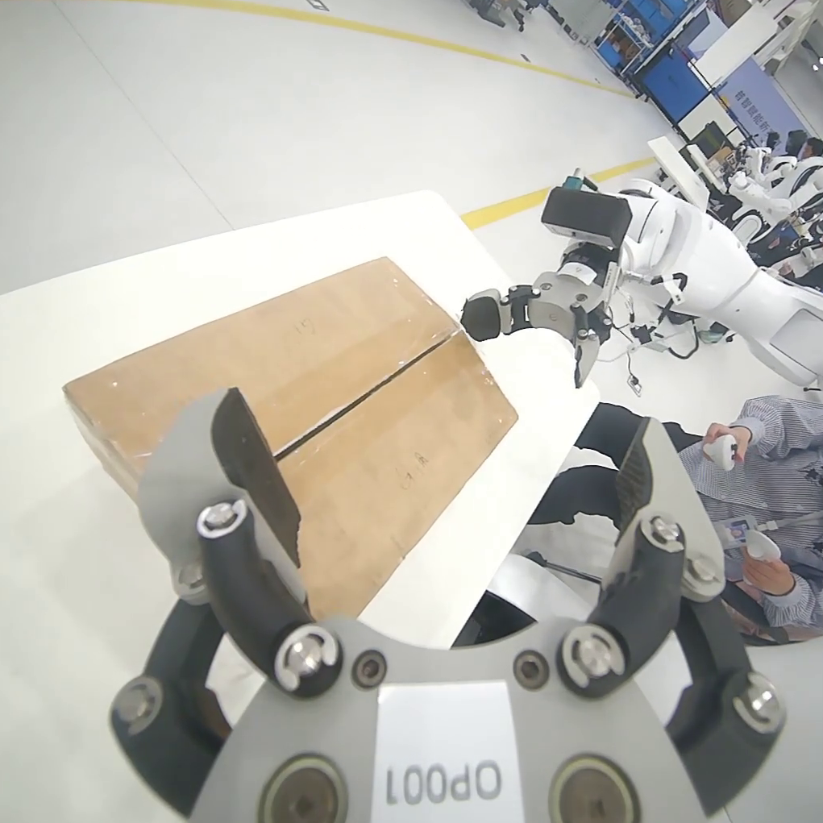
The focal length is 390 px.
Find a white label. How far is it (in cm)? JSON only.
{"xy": [445, 766], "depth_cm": 4.8}
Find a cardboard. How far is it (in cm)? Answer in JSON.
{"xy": [377, 405], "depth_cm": 34.2}
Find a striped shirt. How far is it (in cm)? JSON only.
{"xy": [793, 485], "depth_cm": 76.0}
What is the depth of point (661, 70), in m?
5.751
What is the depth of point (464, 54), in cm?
308.0
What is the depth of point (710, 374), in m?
3.184
